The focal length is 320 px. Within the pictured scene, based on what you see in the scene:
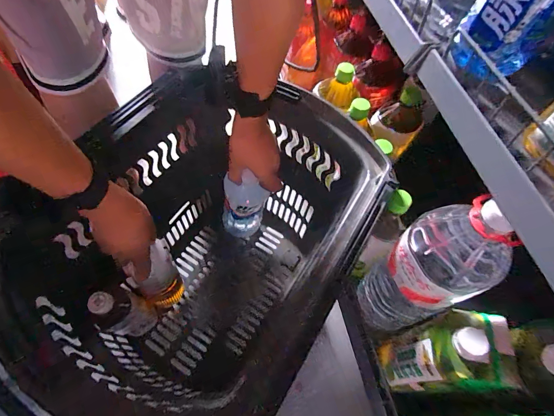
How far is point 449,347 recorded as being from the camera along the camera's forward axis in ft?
1.12

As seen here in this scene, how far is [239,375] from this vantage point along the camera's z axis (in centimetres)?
61.2

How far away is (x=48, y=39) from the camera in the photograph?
0.40m

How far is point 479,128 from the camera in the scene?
0.31 metres

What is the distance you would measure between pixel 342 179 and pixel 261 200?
143 millimetres

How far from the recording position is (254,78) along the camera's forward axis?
0.37 m

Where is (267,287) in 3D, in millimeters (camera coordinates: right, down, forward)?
(-21, 173, 709)

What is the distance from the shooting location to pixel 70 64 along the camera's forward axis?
420 millimetres

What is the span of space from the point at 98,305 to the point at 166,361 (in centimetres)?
22.7

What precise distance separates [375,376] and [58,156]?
52.0 cm

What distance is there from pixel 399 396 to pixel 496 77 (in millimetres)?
414

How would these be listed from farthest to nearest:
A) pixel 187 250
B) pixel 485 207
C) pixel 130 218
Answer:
1. pixel 187 250
2. pixel 130 218
3. pixel 485 207

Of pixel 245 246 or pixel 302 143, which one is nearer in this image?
pixel 302 143

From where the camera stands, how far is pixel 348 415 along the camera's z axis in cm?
63.6

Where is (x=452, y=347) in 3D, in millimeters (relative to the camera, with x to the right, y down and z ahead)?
(180, 144, 339)

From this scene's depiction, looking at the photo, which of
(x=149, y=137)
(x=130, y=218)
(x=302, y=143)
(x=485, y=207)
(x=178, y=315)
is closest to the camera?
(x=485, y=207)

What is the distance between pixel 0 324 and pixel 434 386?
0.47 m

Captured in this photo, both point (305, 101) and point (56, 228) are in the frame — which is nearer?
point (56, 228)

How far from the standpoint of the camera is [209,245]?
74.1cm

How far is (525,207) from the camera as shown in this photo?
274 mm

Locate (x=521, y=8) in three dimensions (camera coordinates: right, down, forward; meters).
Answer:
(0.201, -0.165, 0.273)

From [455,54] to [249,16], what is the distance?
0.694 feet

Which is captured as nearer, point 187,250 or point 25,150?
point 25,150
